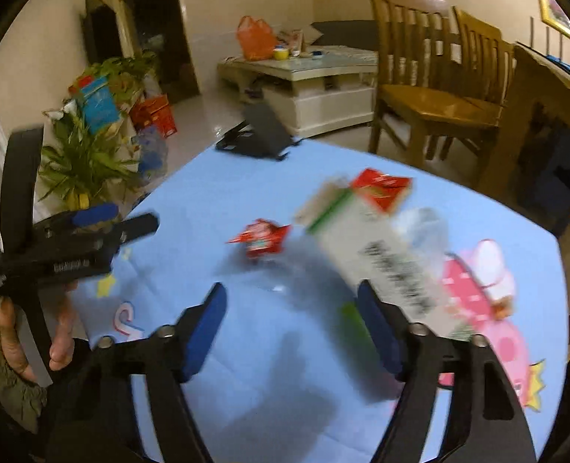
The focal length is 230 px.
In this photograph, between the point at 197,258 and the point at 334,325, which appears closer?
the point at 334,325

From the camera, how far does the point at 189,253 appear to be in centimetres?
22.9

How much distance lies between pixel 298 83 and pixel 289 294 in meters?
1.183

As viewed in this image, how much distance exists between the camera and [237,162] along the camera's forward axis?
33.5 centimetres

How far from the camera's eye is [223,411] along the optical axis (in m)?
0.127

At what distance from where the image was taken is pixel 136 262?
22.8 centimetres

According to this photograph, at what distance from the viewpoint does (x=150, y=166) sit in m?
1.186

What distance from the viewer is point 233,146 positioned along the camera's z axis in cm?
35.7

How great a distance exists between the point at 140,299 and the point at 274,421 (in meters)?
0.173

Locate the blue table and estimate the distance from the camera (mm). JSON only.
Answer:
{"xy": [221, 187], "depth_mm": 298}

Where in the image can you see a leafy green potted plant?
(83, 161)

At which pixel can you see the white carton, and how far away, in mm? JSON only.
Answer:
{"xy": [384, 261], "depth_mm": 124}

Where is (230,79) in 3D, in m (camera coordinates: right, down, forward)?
(-0.653, -1.786, 2.215)

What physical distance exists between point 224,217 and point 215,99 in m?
2.561

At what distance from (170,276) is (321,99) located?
3.996ft

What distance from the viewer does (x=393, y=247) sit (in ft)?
0.402

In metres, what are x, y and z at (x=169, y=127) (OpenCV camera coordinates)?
(-1.013, -0.890, 1.656)

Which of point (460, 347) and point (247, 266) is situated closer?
point (460, 347)

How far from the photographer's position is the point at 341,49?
1.831 meters

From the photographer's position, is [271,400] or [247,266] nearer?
[271,400]
